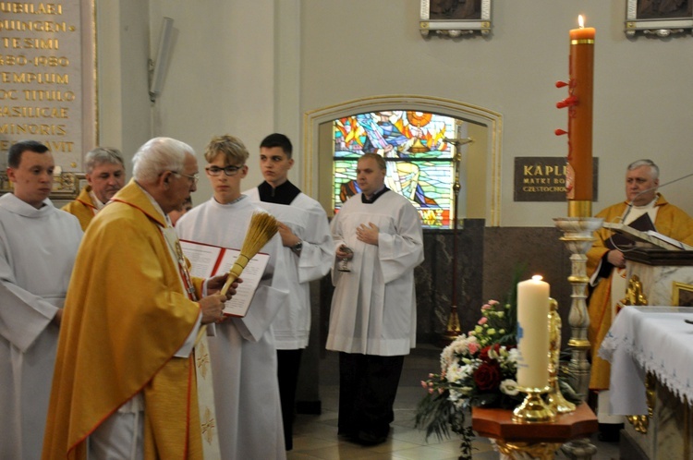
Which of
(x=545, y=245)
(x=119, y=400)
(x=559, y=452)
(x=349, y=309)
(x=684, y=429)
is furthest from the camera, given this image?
(x=545, y=245)

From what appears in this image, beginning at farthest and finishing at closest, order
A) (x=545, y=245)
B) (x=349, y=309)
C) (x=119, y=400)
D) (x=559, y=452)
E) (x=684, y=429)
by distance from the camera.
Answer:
(x=545, y=245), (x=349, y=309), (x=559, y=452), (x=684, y=429), (x=119, y=400)

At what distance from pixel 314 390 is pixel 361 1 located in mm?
3671

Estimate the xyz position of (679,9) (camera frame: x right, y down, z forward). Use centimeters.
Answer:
(304, -201, 756)

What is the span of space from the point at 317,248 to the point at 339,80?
2730 mm

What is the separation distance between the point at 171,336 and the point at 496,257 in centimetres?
520

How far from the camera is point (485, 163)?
10.7 m

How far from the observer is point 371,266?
6062mm

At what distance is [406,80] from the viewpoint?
786cm

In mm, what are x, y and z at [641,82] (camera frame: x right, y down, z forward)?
(2726, -1361, 7652)

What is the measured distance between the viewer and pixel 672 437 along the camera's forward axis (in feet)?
12.8

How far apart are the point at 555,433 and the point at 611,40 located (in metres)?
6.07

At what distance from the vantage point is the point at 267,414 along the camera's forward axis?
13.8 ft

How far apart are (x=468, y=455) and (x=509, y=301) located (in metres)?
0.65

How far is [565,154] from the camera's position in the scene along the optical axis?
7816 millimetres

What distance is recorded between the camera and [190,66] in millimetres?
7793

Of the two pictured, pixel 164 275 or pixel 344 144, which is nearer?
pixel 164 275

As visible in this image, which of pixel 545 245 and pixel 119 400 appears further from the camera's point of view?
pixel 545 245

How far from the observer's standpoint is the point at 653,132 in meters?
7.65

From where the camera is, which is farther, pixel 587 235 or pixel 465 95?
pixel 465 95

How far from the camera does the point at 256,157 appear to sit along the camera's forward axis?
7.67m

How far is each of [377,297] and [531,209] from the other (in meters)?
2.39

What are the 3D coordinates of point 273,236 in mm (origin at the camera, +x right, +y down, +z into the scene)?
(-342, 32, 3854)
